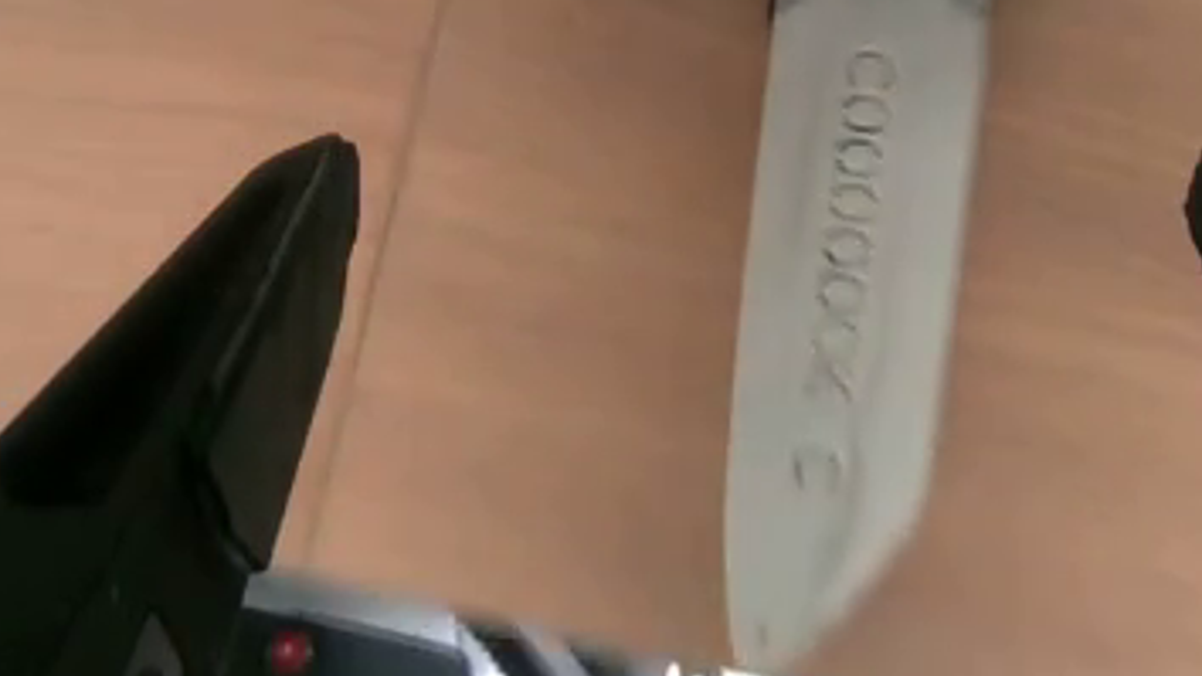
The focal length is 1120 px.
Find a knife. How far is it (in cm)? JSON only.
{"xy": [860, 327], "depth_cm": 22.8}
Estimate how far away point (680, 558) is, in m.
0.24
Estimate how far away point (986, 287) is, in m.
0.24
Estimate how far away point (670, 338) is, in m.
0.24
